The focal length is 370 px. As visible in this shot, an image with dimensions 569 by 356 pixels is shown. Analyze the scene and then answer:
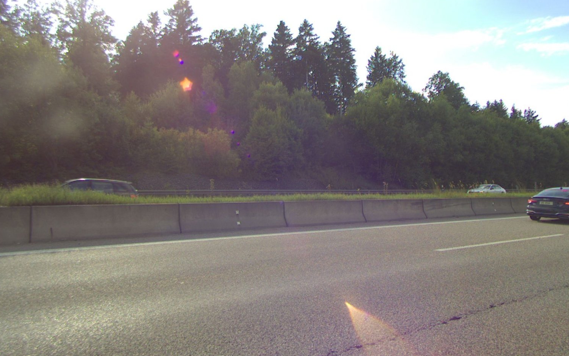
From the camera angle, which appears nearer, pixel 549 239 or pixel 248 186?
pixel 549 239

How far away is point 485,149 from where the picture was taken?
57487 millimetres

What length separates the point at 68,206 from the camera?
8.86m

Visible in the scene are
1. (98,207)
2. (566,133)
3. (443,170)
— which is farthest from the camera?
(566,133)

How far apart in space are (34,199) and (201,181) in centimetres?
2631

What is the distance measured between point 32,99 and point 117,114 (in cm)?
673

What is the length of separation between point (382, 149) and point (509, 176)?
2868cm

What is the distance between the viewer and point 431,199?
54.4ft

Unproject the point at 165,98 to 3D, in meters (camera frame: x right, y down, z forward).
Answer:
(-16.85, -10.84, 52.21)

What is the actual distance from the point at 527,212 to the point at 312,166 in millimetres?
29987

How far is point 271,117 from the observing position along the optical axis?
42.0 meters

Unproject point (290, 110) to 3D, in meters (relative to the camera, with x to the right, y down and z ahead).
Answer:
(0.66, -8.18, 47.49)

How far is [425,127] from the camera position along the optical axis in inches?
2048

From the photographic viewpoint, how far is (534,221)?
1436 cm

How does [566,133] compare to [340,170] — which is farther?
[566,133]

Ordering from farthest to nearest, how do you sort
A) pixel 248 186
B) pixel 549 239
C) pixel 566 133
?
pixel 566 133
pixel 248 186
pixel 549 239

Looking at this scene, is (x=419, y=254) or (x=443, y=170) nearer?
(x=419, y=254)

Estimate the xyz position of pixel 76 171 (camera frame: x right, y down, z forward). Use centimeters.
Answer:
(-1649, -47, 2884)

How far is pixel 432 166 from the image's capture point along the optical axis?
5078 cm

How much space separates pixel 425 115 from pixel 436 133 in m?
2.82

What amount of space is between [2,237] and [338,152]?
3944cm

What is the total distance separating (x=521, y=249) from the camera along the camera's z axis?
831 centimetres

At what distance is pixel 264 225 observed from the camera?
38.1 feet
